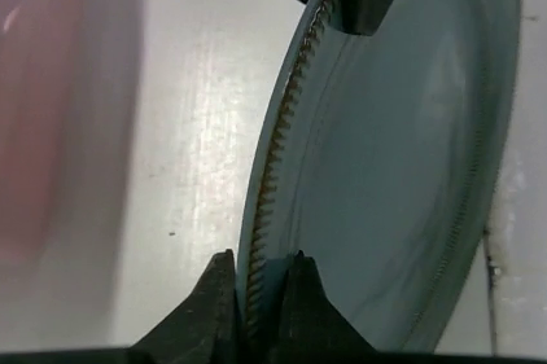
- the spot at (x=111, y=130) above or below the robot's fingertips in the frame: above
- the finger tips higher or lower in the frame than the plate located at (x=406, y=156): lower
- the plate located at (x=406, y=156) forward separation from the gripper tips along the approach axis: 2.2 in
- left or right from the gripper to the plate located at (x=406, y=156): right
